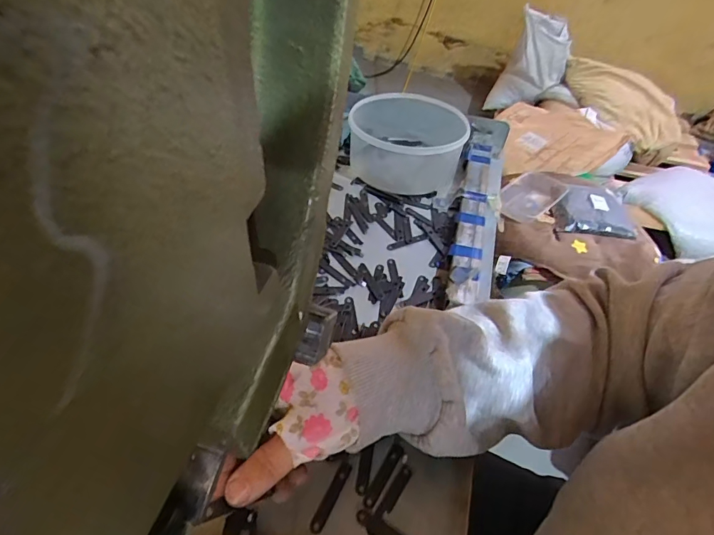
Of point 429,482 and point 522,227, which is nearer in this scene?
point 429,482

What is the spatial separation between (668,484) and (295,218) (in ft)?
0.787

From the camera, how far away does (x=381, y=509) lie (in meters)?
0.312

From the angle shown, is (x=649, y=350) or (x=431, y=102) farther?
(x=431, y=102)

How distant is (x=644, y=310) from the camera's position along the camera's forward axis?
30.3 cm

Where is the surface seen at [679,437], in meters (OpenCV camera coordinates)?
(0.159, 0.084, 0.222)

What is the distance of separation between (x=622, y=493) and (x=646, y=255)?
2.787 ft

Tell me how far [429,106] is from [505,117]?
1733 millimetres

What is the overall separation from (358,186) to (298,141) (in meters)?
0.427

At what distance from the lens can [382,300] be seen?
436 mm

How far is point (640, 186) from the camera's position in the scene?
1816 mm

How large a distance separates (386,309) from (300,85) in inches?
12.05

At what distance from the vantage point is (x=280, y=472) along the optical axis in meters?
0.246

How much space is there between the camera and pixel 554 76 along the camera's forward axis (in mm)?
2104

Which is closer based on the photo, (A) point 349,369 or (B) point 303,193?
(B) point 303,193

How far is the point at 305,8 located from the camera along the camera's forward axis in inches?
5.35

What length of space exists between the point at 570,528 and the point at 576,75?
7.150ft

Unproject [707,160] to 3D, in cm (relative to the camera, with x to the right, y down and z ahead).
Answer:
(160.3, -49.0, 205.6)

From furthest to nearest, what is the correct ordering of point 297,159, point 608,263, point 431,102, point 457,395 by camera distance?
point 608,263, point 431,102, point 457,395, point 297,159

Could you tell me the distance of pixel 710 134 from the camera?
2.283 meters

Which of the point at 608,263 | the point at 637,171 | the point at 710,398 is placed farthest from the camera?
the point at 637,171

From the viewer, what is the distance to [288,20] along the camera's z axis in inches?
5.45

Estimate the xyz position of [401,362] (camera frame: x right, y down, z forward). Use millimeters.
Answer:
(27, 57, 271)
